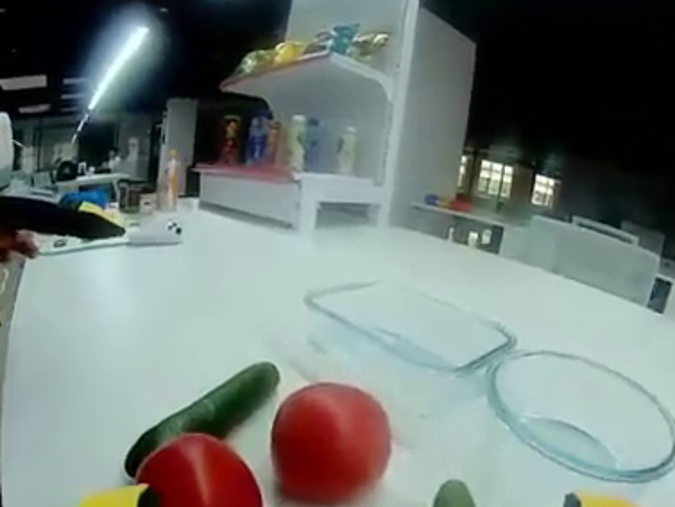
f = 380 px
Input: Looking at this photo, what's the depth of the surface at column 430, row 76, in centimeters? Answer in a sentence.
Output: In camera coordinates, the surface at column 430, row 76 has a depth of 309.0 centimeters.
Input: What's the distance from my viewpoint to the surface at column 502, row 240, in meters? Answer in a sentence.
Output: The distance between the lens and the surface at column 502, row 240 is 2.435 meters.
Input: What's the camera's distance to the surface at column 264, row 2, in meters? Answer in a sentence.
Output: The surface at column 264, row 2 sits 3.588 meters from the camera.
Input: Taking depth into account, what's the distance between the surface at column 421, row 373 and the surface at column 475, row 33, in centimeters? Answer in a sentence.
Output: From the surface at column 421, row 373 to the surface at column 475, row 33 it is 416.5 centimeters.
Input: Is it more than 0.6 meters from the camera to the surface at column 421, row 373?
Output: Nope
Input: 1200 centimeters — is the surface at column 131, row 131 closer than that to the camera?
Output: Yep
